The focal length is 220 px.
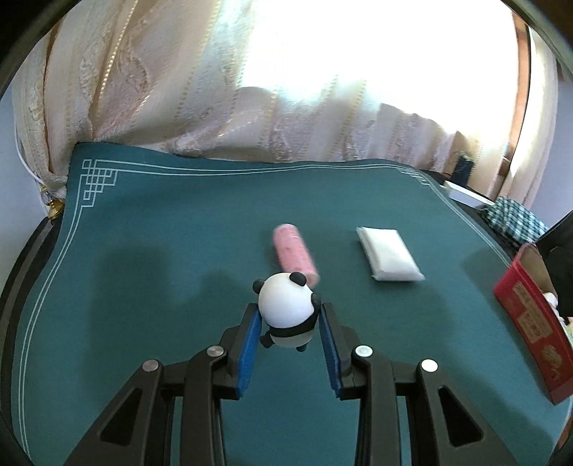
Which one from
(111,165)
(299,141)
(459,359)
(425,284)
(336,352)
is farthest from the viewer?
(299,141)

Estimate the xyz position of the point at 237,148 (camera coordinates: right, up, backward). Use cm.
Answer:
(-9.3, 18.5, -35.4)

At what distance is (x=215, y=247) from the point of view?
0.229m

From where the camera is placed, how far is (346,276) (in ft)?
0.704

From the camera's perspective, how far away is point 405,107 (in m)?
0.389

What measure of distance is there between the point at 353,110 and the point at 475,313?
15.61 inches

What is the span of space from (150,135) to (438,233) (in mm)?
497

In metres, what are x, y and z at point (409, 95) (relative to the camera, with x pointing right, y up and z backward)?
(0.284, 0.371, -0.366)

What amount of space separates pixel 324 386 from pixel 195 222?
0.230m

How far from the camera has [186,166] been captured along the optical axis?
35.1 cm

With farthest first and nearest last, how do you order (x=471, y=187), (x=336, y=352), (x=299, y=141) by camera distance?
(x=471, y=187) → (x=299, y=141) → (x=336, y=352)

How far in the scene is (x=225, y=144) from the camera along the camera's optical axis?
1.109 ft

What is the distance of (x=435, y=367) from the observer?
0.202 feet

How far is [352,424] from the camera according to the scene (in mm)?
114

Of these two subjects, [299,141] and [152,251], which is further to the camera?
[299,141]

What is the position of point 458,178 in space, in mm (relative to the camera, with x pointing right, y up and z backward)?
(466, 205, -454)

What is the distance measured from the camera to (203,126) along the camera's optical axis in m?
0.313

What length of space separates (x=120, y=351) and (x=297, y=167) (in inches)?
15.89

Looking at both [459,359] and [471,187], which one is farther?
[471,187]

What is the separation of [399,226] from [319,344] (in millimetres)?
216

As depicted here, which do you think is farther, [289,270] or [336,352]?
[289,270]

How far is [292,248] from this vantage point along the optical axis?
205 mm

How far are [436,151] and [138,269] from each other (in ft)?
2.429
